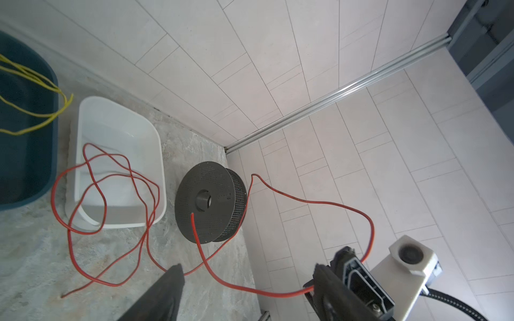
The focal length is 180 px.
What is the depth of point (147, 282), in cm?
37.8
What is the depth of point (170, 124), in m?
0.62
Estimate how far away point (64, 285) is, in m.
0.27
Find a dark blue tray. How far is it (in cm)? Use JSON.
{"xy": [34, 149], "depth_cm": 27.7}
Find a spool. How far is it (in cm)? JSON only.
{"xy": [211, 192], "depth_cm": 46.3}
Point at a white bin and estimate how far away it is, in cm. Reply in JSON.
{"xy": [108, 125], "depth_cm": 41.0}
